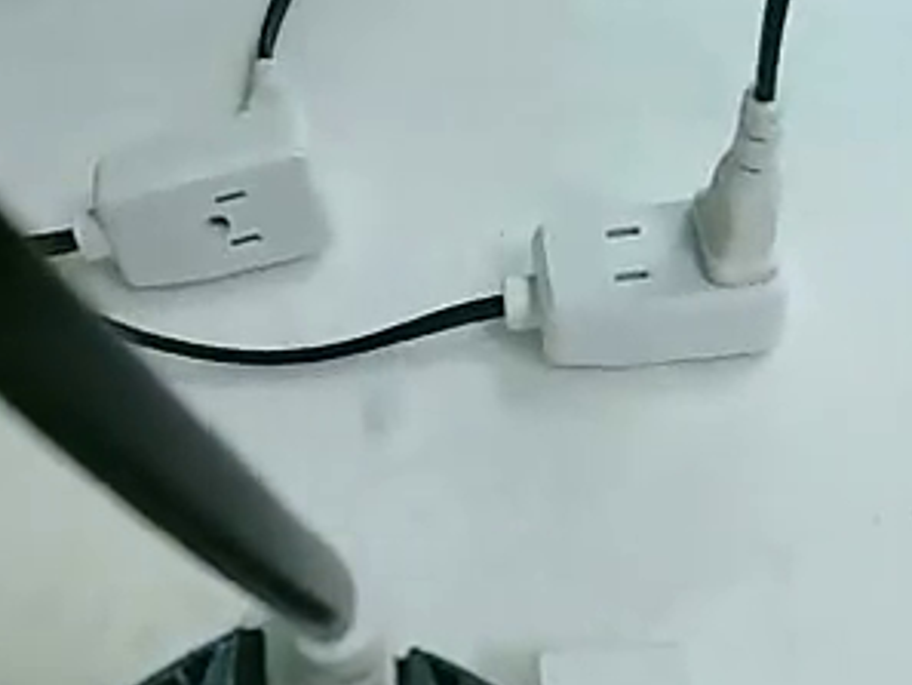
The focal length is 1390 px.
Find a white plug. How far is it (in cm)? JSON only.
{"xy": [210, 204], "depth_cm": 30.5}
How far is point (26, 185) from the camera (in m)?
0.35
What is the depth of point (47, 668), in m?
0.28
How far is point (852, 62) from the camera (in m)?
0.33
